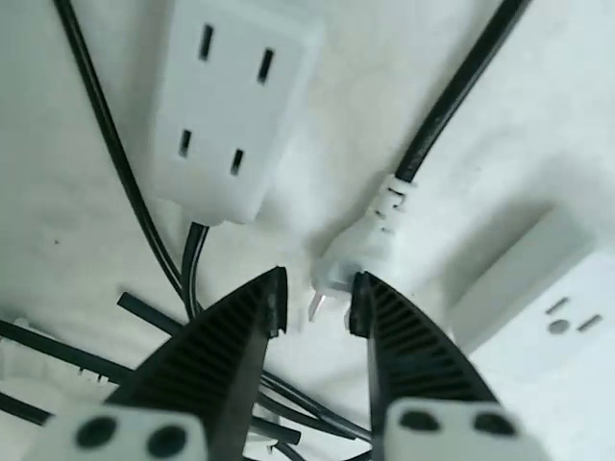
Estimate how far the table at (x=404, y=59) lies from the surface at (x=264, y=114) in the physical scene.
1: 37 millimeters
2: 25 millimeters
1
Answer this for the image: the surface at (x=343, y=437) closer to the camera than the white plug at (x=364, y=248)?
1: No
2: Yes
1
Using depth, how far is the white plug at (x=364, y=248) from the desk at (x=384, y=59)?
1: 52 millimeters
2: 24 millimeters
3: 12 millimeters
1
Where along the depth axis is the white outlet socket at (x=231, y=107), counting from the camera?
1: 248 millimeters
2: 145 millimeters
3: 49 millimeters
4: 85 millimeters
4
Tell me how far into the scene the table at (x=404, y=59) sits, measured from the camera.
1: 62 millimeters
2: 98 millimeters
2
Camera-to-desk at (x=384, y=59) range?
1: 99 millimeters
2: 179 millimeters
1
